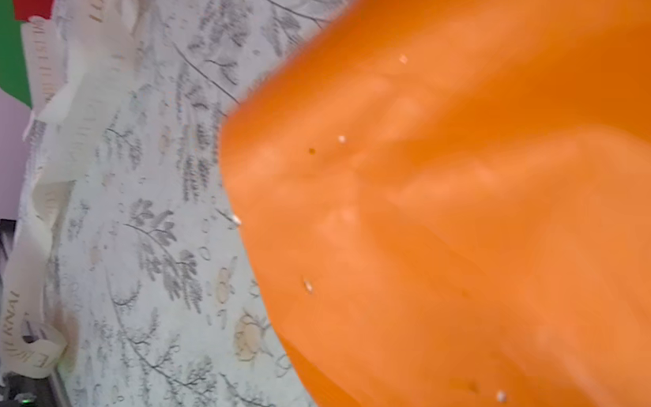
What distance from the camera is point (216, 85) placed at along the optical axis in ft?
0.800

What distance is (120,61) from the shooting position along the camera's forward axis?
0.325 meters

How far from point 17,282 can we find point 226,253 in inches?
11.04

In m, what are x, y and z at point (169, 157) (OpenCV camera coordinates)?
(-0.077, -0.021, 0.275)

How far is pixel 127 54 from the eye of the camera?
326 mm

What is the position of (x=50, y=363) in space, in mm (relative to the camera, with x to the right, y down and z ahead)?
(-188, 104, 378)

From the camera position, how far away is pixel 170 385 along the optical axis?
0.807 feet

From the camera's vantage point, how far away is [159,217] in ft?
0.913

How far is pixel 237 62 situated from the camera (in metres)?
0.229

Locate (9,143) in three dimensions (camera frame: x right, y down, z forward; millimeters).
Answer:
(-343, -60, 618)

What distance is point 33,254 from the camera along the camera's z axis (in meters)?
0.429

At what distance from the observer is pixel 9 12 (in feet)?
1.922

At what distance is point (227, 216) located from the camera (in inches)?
8.74
